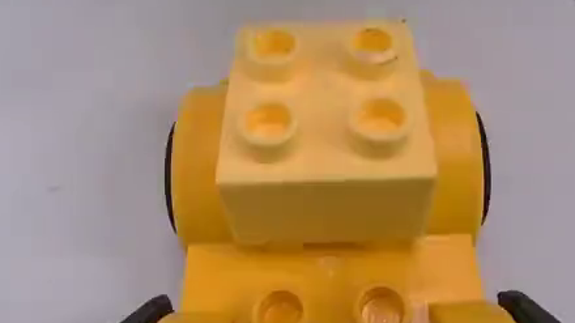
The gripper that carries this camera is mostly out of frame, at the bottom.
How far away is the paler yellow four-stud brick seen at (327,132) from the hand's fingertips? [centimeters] 3.9 centimeters
